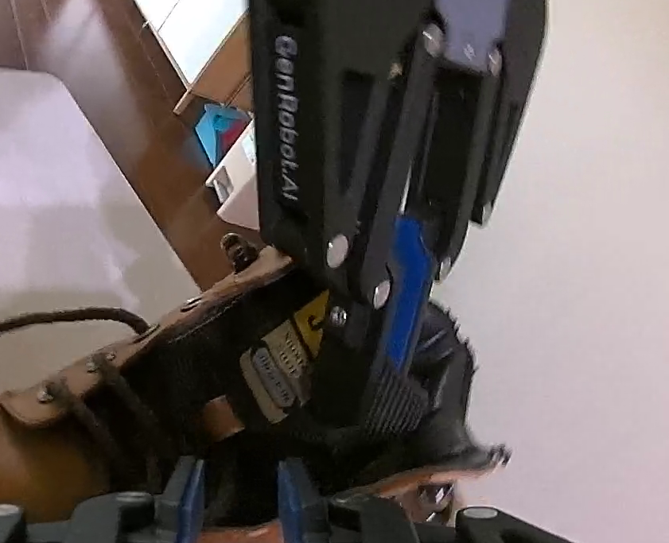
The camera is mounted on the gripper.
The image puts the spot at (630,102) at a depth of 1.337m.
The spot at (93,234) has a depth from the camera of 0.420m.
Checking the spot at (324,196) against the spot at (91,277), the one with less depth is the spot at (324,196).
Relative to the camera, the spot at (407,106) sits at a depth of 0.131m.
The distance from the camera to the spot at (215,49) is 1.861m.
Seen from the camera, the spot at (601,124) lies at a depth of 1.384m.
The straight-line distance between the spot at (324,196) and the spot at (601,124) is 1.488m.
